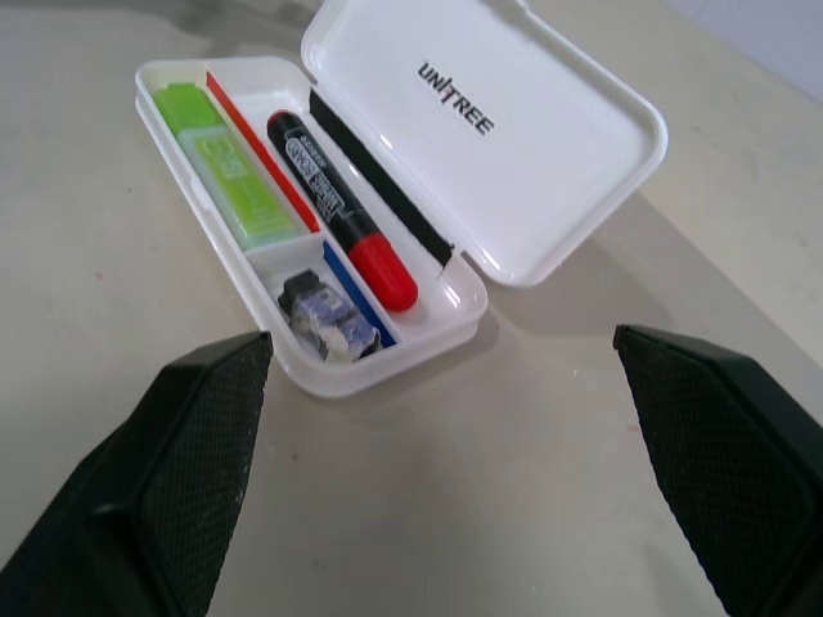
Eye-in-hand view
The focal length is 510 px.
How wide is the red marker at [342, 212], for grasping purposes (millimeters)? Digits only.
18
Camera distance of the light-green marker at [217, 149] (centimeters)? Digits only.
21.7
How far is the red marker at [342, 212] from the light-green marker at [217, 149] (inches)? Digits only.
2.4
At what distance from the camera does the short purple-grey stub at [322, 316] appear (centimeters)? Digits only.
18.3
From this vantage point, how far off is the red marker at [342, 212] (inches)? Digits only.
8.5
